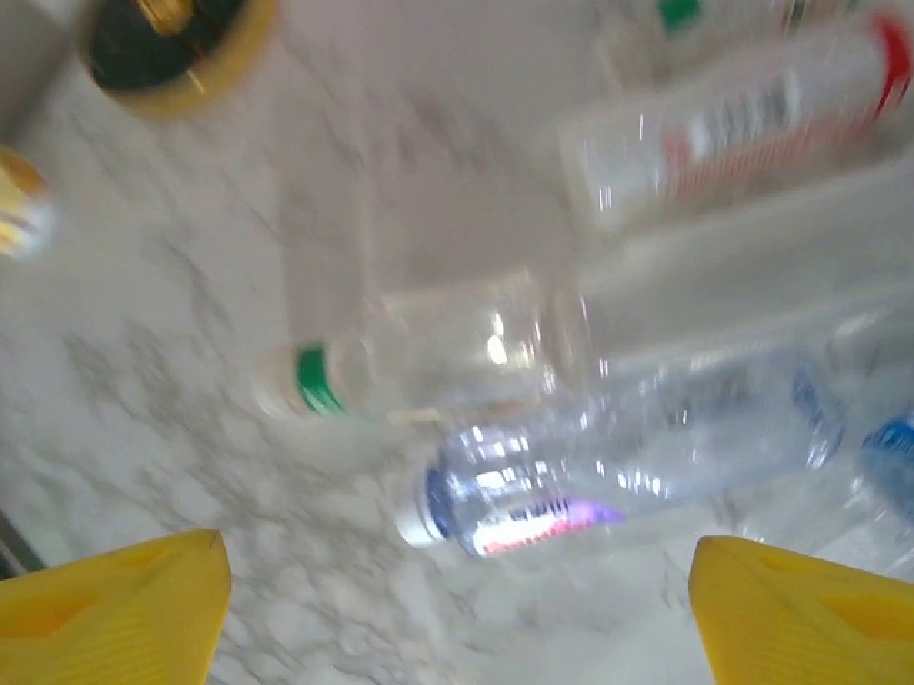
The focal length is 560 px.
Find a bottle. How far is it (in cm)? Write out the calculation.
Position in the image: (651, 445)
Edge pixels: (397, 512), (833, 397)
Span in the image = √((833 - 397)² + (512 - 397)²) = 451 px
Real span ≈ 20.0 cm
Depth = focal length · real span / span in the image = 560 · 20.0 / 451 = 24.8 cm
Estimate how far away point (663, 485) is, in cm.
25.7
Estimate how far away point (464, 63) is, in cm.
34.0
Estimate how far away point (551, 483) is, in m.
0.233
